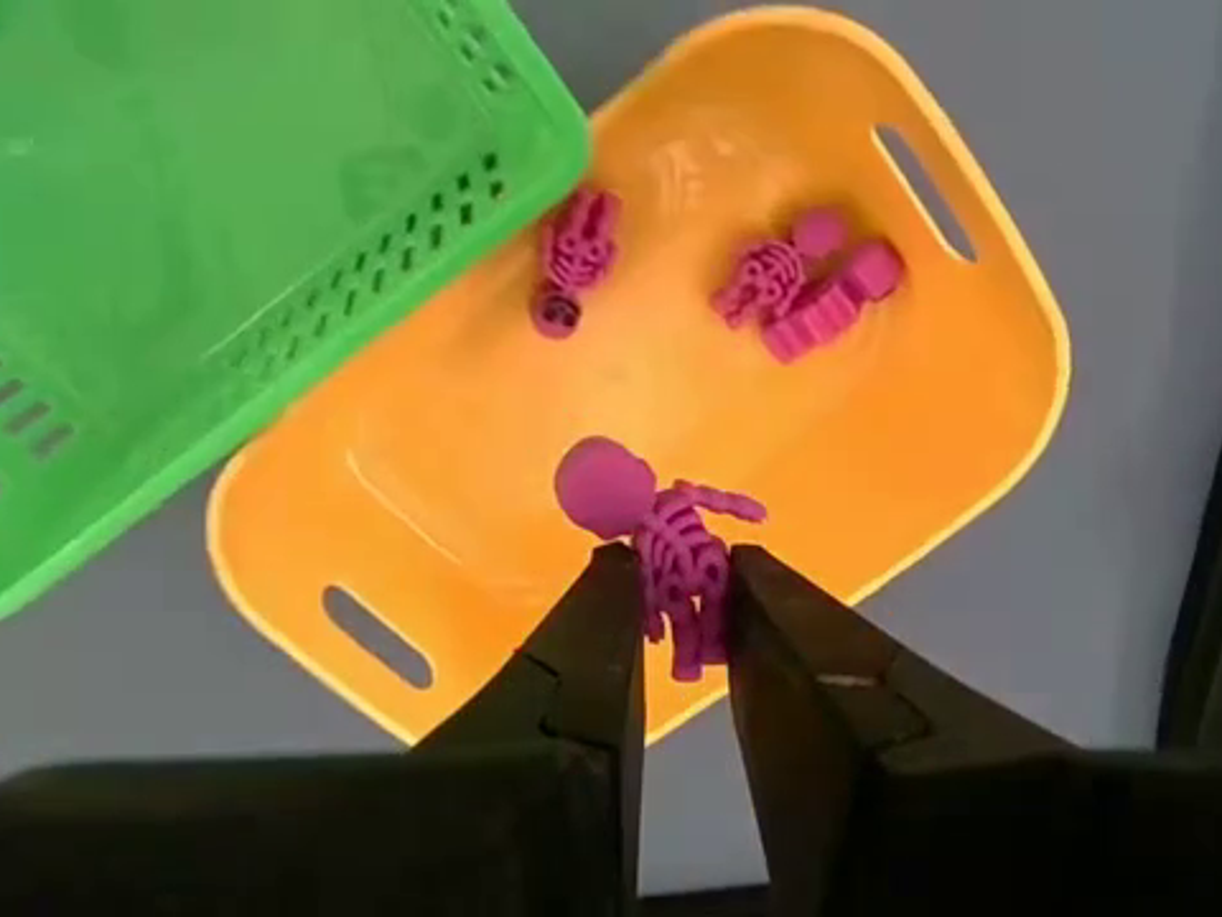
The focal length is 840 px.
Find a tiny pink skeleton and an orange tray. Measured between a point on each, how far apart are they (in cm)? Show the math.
Tiny pink skeleton: pixel (612, 505), depth ≈ 10.8 cm
Orange tray: pixel (385, 500), depth ≈ 21.6 cm
Offset in the image plane ≈ 5.7 cm
Depth offset = 21.6 - 10.8 = 10.8 cm
Straight-line distance = √(offset in the image plane² + depth offset²) = √(5.7² + 10.8²) = 12.2 cm
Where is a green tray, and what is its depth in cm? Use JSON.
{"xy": [136, 194], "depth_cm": 18.3}
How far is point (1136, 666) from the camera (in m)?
0.259
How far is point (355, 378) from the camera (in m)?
0.201
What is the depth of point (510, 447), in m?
0.213
